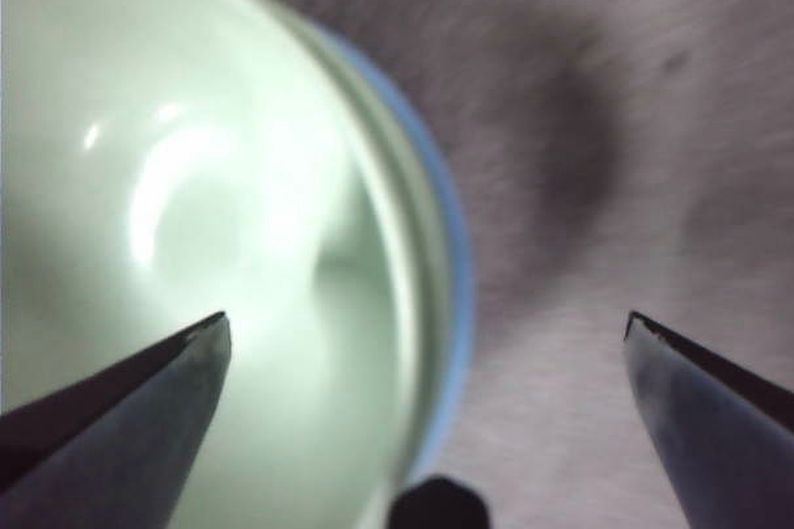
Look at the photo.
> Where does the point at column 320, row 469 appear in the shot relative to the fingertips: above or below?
The point at column 320, row 469 appears below the fingertips in the shot.
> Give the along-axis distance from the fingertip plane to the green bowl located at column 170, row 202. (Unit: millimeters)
Estimated 59 millimeters.
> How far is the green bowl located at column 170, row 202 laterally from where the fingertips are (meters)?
It comes to 0.081 meters left.
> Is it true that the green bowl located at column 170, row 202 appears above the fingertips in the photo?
Yes.
